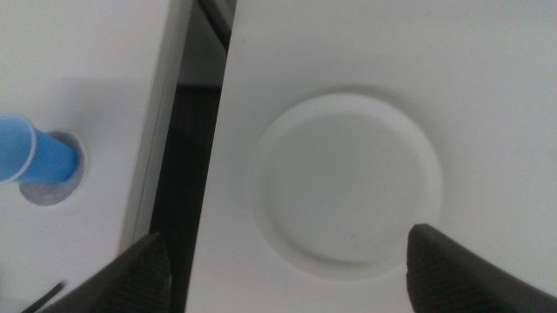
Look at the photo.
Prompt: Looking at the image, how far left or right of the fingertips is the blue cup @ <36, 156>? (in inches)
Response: Left: 9.4 inches.

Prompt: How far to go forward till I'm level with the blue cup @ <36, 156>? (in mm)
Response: 260 millimeters.

